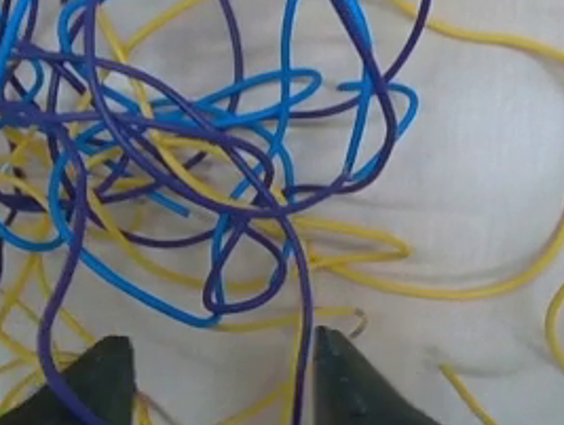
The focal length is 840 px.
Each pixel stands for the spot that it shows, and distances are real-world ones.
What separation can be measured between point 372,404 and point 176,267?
11.0 centimetres

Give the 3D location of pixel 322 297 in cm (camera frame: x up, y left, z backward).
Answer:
(-2.1, -1.0, -20.6)

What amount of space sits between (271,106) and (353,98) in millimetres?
20

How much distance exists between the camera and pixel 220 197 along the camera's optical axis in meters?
0.193

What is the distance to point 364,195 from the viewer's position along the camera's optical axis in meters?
0.206

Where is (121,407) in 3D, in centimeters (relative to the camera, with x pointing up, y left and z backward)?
(-3.0, 2.5, -12.9)

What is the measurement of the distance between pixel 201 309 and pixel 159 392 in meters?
0.024

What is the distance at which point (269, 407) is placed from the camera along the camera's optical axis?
0.207 metres

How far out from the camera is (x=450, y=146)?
20.4cm

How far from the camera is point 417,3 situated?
20.5 centimetres

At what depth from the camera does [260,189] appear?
0.196 meters

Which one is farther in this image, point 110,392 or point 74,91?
point 74,91

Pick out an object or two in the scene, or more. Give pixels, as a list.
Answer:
- cables (144, 132)

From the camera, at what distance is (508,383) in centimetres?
20.3

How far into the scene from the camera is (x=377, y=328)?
0.673ft

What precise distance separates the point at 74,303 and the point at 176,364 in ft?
0.099
